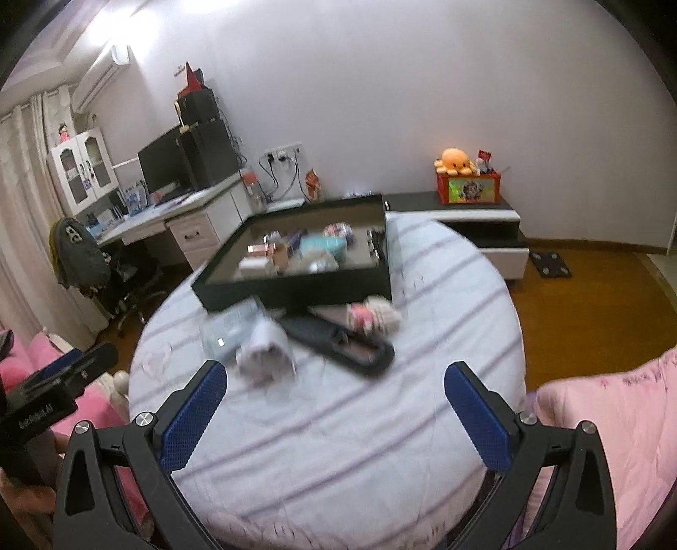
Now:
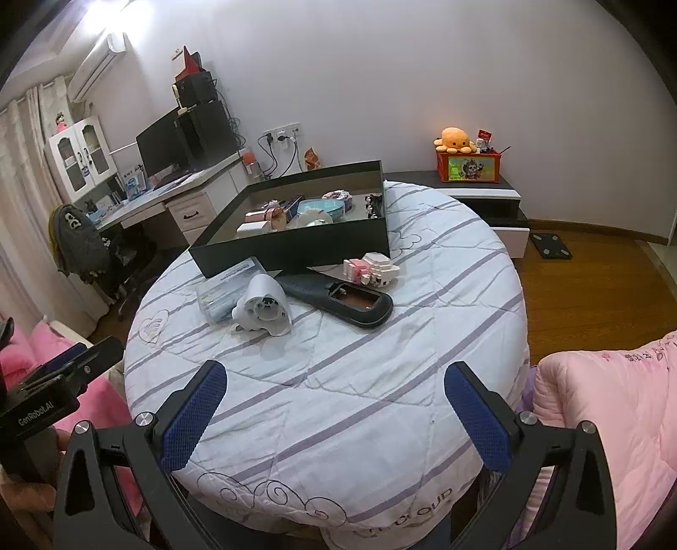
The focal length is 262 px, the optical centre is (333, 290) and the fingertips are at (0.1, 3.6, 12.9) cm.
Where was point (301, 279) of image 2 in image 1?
[304, 323]
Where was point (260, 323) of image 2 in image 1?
[264, 368]
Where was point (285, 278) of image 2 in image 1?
[288, 321]
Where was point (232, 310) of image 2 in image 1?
[236, 353]
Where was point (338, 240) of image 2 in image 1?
[340, 282]
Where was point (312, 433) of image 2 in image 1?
[317, 477]
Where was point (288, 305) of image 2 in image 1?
[291, 351]
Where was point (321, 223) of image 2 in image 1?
[323, 266]
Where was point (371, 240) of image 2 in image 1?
[374, 285]
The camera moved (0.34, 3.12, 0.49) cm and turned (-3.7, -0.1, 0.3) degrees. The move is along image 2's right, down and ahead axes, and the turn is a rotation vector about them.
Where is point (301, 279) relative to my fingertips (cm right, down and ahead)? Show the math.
Same point in image 1: (304, 323)
Lens distortion: small
With the camera's turn undone = (304, 323) rotated by (3.7, 0.1, -0.3) degrees = (305, 306)
Parallax in y = 306 - 279 = 27 px
Pixels from centre = 306 - 290 = 16 px
Depth = (focal length * move down - pixels from centre * move ahead) / parallax = (262 * 3.12 - 16 * 0.49) / 27 = (817.44 - 7.84) / 27 = 809.6 / 27 = 30.0 cm
Right of the camera = (x - centre x) * depth / focal length = (301 - 333) * 30.0 / 262 = -3.7 cm
Down from the camera = (y - centre y) * depth / focal length = (279 - 290) * 30.0 / 262 = -1.3 cm
From the fingertips = (right, down, depth) - fingertips = (-3.7, -1.3, 30.0) - (0.1, 3.6, 12.9) = (-3.8, -4.9, 17.1) cm
Would the fingertips close on that exact spot? no
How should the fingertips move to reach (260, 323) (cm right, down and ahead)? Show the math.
Same point in image 1: (264, 368)
Lens distortion: too large to triangulate
Depth by eye ~ 25.3 cm
Right of the camera ~ -7.3 cm
Down from the camera ~ 3.3 cm
From the fingertips = (right, down, depth) - fingertips = (-7.3, 3.3, 25.3) - (0.1, 3.6, 12.9) = (-7.4, -0.3, 12.4) cm
Would the fingertips close on that exact spot? no
